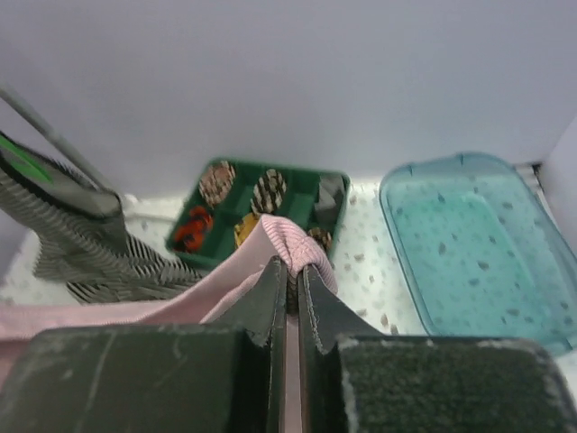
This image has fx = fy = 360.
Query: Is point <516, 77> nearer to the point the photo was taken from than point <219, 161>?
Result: Yes.
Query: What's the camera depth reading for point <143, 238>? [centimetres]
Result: ~76.3 cm.
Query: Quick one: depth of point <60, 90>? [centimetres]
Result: ~62.1 cm.
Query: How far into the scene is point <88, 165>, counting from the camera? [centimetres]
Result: ~73.2 cm.
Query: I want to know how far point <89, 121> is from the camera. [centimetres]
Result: ~67.7 cm.
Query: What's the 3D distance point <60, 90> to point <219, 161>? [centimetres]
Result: ~30.5 cm.
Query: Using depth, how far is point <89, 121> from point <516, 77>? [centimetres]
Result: ~76.7 cm.
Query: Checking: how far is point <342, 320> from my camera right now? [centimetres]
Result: ~8.1 cm.
